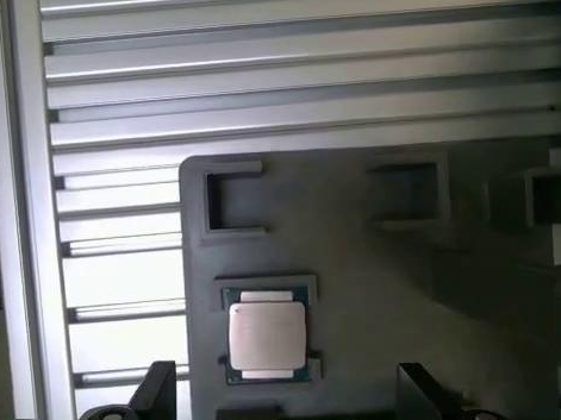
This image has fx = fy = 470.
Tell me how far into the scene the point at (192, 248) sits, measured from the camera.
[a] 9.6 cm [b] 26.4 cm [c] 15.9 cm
b
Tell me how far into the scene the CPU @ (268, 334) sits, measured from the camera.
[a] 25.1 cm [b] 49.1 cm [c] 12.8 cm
a
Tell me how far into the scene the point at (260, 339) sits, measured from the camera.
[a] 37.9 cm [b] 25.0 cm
b
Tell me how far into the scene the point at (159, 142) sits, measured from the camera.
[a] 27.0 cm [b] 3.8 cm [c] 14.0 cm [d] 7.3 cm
a
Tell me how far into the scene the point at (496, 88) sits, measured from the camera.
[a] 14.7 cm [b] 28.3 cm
b
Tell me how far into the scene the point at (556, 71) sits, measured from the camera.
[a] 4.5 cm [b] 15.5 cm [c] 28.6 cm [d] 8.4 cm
c
